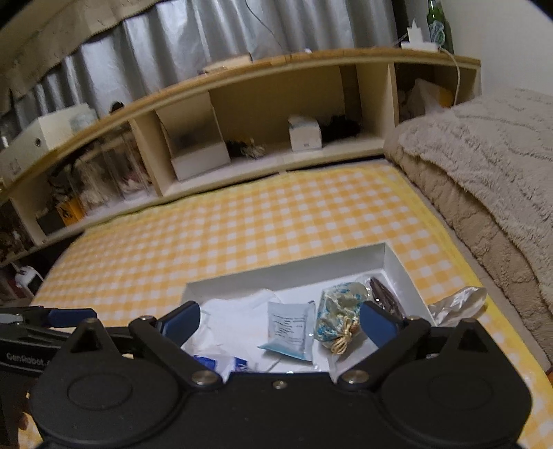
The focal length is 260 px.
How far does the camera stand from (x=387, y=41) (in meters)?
0.698

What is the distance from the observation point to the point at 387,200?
1.672ft

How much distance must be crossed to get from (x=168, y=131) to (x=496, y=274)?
2.959 ft

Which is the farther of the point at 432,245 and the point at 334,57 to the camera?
the point at 334,57

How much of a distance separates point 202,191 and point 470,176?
0.649 meters

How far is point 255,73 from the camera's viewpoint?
51.4cm

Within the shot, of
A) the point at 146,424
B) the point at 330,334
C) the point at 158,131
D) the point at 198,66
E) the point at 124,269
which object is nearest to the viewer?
the point at 146,424

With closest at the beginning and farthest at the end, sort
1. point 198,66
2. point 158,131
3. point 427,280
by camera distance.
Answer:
point 427,280
point 158,131
point 198,66

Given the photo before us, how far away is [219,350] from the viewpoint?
321 millimetres

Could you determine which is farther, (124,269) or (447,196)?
(124,269)

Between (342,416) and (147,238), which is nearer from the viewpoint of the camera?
(342,416)

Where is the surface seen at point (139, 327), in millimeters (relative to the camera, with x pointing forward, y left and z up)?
(75, 49, -30)

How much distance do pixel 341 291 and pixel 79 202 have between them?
953mm

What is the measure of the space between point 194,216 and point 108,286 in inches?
10.52

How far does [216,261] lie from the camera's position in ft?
1.546

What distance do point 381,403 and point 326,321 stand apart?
0.797 feet

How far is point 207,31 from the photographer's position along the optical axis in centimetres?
65.4

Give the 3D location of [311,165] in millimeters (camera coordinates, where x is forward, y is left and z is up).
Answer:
(692, -80, 207)

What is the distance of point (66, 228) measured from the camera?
730 millimetres

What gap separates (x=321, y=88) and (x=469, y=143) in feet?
1.925

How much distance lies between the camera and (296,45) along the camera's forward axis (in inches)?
28.62

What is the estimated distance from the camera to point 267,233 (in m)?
0.502

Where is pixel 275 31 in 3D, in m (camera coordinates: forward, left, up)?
(0.681, 0.024, 0.731)
